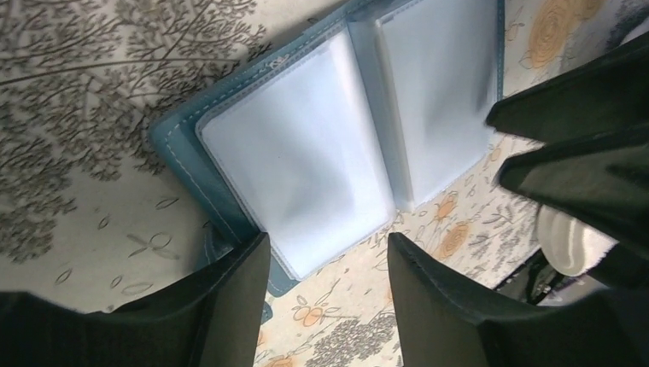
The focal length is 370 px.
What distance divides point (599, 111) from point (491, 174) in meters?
0.094

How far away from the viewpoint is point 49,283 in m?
0.116

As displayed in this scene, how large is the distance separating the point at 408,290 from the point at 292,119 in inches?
2.65

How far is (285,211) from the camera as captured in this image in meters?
0.143

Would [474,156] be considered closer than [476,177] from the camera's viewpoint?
Yes

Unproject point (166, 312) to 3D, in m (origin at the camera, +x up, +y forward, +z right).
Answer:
(-0.023, 0.066, -0.028)

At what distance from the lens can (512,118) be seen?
16.0cm

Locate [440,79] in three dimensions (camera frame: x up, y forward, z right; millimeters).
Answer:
(42, 148, 47)

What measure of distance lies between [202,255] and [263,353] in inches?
3.16

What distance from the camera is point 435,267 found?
0.101 metres

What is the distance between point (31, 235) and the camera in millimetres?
107

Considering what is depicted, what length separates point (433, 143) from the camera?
0.534ft

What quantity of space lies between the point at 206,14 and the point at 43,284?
97mm

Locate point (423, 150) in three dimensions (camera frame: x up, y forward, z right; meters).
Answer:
(0.014, 0.160, 0.043)

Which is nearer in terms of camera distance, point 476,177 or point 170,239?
point 170,239

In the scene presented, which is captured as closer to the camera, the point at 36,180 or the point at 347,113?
the point at 36,180

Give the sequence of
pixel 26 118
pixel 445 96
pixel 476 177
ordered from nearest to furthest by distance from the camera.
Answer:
pixel 26 118 → pixel 445 96 → pixel 476 177

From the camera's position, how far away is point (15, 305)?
0.035 meters

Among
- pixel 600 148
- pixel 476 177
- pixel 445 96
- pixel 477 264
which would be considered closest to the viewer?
pixel 600 148

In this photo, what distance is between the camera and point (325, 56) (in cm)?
12.3

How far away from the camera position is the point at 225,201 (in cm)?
12.9

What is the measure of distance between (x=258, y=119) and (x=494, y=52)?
0.115 m
